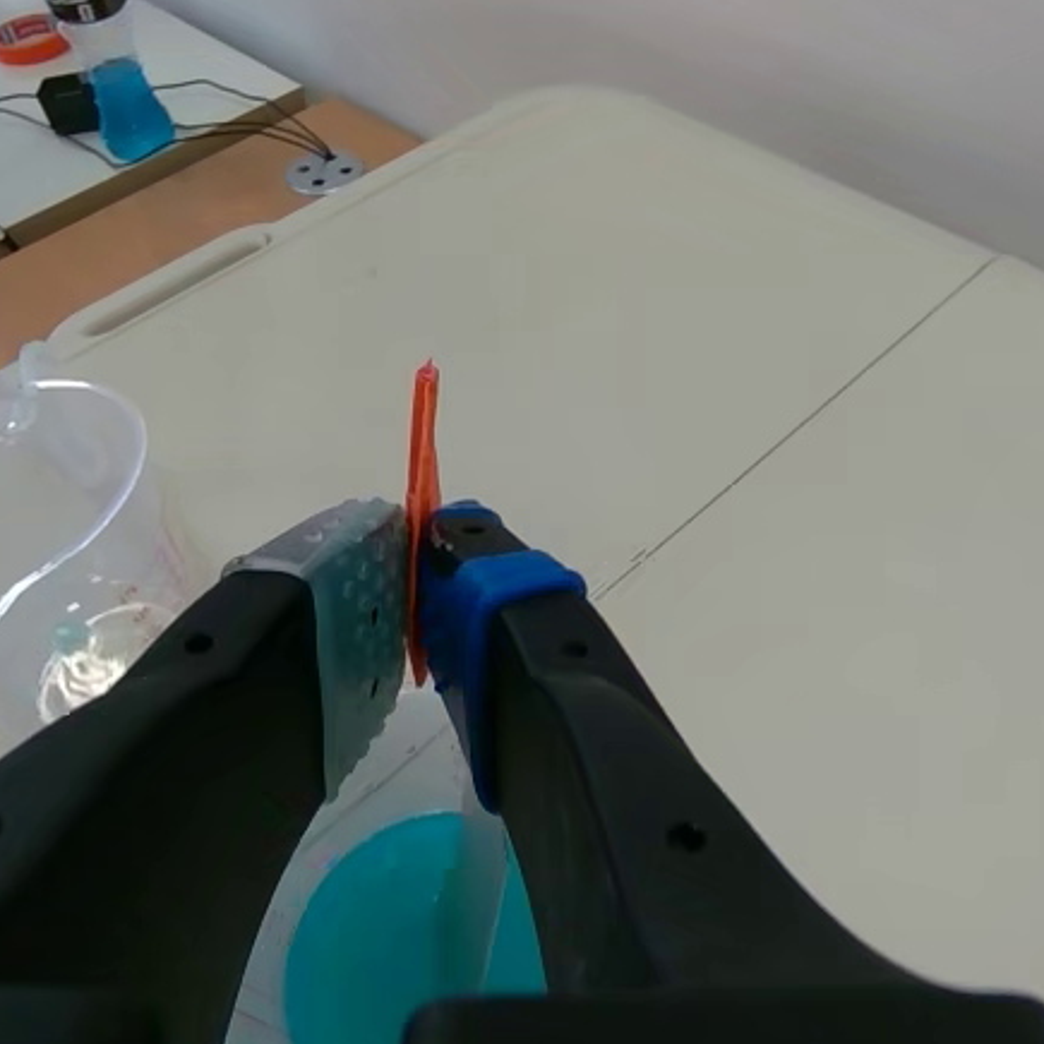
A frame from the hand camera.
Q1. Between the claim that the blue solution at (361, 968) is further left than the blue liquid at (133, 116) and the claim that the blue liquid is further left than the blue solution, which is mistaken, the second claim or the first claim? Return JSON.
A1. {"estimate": "the first claim"}

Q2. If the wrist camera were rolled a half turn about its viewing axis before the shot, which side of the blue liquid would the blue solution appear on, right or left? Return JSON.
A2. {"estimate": "left"}

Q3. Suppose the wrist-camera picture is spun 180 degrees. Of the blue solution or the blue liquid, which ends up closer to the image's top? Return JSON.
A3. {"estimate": "the blue solution"}

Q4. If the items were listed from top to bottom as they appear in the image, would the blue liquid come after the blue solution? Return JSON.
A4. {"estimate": "no"}

